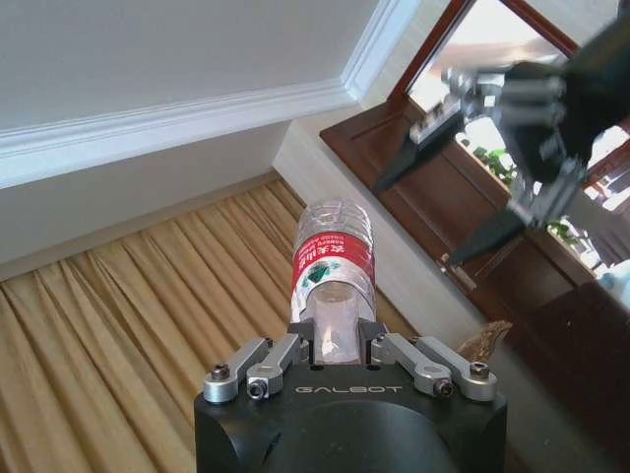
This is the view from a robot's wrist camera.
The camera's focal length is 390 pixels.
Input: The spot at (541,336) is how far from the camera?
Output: 2.05m.
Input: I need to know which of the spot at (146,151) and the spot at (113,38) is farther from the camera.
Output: The spot at (146,151).
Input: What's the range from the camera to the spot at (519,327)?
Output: 2.01m.
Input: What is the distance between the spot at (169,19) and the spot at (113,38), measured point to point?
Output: 0.25m.
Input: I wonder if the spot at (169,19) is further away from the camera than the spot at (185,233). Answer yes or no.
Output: No.
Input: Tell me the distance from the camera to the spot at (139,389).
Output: 1.97m.
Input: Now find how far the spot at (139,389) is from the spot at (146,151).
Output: 1.20m.
